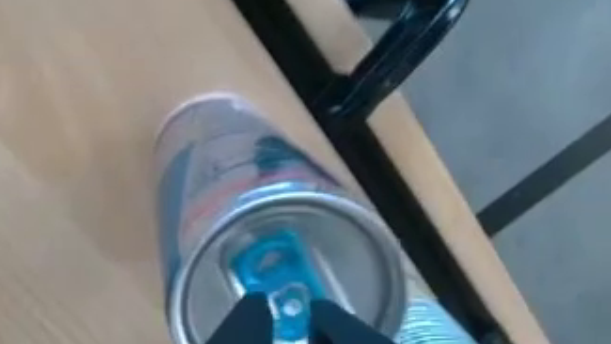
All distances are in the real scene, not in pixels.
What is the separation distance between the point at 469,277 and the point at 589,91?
113.1 centimetres

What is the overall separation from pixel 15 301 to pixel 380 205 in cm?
17.5

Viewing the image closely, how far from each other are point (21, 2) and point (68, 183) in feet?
0.232

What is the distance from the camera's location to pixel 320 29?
279 millimetres

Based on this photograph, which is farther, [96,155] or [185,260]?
[96,155]

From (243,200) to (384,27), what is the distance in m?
0.181

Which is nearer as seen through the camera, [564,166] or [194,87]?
[194,87]

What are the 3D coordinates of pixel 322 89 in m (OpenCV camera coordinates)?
(0.007, -0.037, 0.283)

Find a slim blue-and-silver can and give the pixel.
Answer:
[273,281]

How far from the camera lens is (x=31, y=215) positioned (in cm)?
24.0

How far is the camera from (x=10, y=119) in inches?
9.02

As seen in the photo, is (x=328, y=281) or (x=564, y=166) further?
(x=564, y=166)

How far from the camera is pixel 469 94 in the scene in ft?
4.147

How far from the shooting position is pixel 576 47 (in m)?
1.300

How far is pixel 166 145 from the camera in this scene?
0.743 ft

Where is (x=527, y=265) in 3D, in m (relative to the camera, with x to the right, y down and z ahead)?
(0.488, 0.212, 1.396)

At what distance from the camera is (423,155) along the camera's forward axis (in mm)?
313

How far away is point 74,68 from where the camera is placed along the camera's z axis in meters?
0.231
